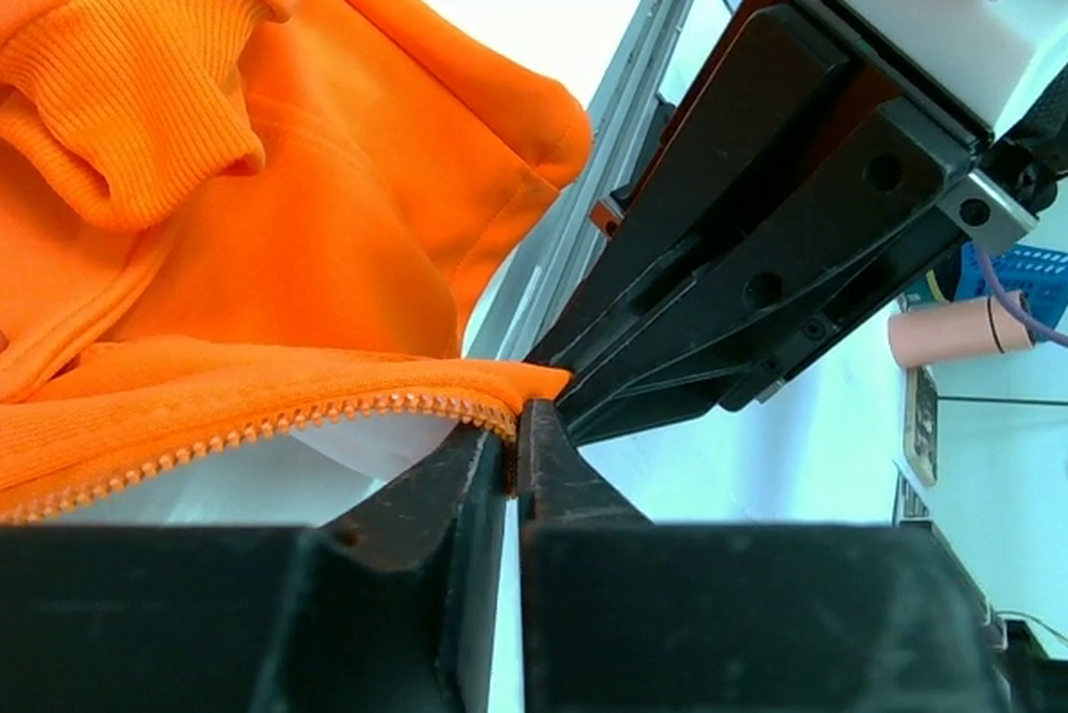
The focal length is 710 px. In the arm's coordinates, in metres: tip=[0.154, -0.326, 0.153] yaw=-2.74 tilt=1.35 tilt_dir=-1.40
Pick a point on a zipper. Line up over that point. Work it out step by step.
Zipper: pixel (469, 412)
Where the gripper would land: (232, 482)
Error right in the picture ≈ -0.022 m (measured parallel to the ground, though from here the point appears right of the landing spot)
Error up in the picture ≈ -0.006 m (measured parallel to the ground, though from here the point appears above the landing spot)
Picture right, in the arm's axes = (cos(yaw), sin(yaw)) = (cos(-2.74), sin(-2.74)) = (-0.920, -0.391)
Picture up, in the arm's axes = (-sin(yaw), cos(yaw)) = (0.391, -0.920)
Move = error right * picture right + error up * picture up = -0.022 * (-0.920, -0.391) + (-0.006) * (0.391, -0.920) = (0.018, 0.014) m
Target = tip + move = (0.154, -0.326) + (0.018, 0.014) = (0.172, -0.312) m
Distance to move = sqrt(0.018^2 + 0.014^2) = 0.023 m
Lined up before the move (within 0.02 m)? 0.023 >= 0.02, so no
